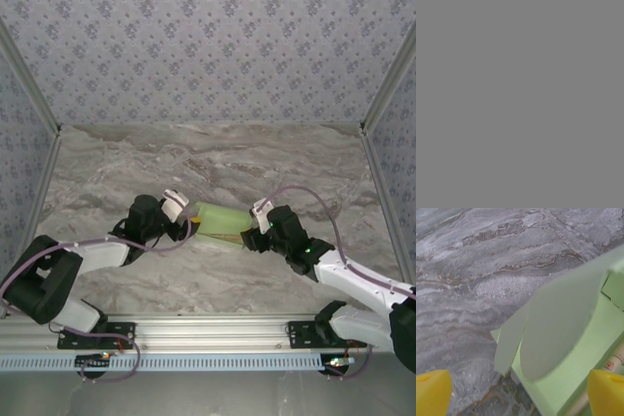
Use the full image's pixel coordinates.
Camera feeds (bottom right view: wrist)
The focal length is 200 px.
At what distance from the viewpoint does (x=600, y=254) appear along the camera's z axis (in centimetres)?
30.0

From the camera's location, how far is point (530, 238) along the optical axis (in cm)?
32.8

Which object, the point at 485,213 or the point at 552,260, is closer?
the point at 552,260

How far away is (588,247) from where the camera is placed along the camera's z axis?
12.24 inches

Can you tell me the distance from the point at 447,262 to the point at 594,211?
30.0 centimetres

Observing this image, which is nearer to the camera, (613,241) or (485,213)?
(613,241)

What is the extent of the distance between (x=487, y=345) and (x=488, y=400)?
0.055 meters

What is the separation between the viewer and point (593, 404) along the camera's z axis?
8.8 centimetres

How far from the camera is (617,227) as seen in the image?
0.347m

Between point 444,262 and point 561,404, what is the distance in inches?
9.77

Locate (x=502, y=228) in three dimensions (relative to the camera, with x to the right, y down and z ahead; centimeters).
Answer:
(-3.2, -15.1, 34.8)

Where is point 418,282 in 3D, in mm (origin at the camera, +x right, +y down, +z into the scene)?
(-141, -41, 266)

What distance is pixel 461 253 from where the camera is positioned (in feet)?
1.002

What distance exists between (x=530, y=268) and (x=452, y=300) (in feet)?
0.386

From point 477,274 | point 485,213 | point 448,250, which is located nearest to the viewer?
point 477,274

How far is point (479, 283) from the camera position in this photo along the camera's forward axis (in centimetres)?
26.5

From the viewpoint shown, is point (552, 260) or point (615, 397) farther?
point (552, 260)

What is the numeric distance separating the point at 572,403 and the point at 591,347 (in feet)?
0.202

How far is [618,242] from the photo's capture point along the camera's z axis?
318mm

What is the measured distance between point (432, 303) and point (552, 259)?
181mm

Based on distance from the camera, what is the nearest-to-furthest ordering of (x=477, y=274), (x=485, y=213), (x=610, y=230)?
(x=477, y=274) → (x=610, y=230) → (x=485, y=213)

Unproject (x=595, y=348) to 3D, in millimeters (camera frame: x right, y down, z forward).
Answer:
(79, 38, 206)

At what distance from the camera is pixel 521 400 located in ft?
0.580
